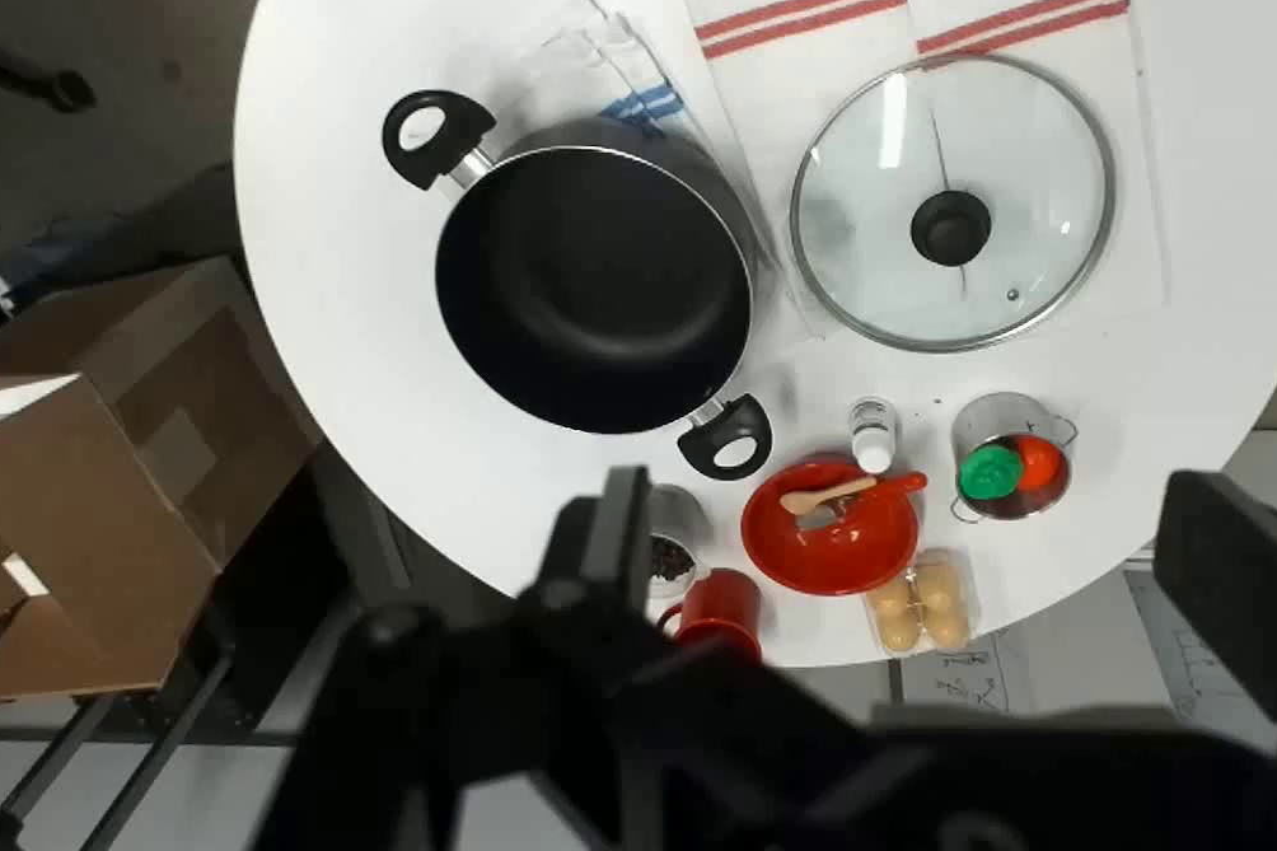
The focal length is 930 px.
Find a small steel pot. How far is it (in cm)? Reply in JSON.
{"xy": [1004, 416], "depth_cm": 81.5}
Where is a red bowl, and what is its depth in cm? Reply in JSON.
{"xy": [840, 560], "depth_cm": 90.1}
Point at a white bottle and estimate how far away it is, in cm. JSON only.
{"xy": [873, 420], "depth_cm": 83.0}
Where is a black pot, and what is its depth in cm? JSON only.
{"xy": [597, 255], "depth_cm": 79.6}
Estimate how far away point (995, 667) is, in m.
1.276
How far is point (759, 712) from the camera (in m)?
0.088
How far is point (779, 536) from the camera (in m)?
0.907
